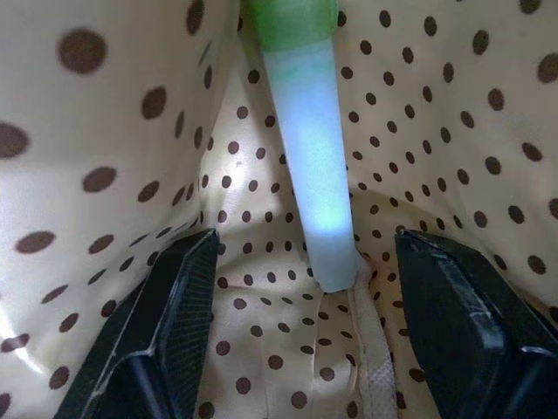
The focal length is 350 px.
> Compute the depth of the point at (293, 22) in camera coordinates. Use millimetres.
72 mm
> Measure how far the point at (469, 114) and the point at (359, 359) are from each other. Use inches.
2.8 in
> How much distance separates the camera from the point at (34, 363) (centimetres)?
6.1 cm
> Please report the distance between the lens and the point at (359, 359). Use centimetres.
9.8 cm
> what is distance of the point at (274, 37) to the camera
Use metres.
0.076 m
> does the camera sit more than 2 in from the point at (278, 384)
Yes
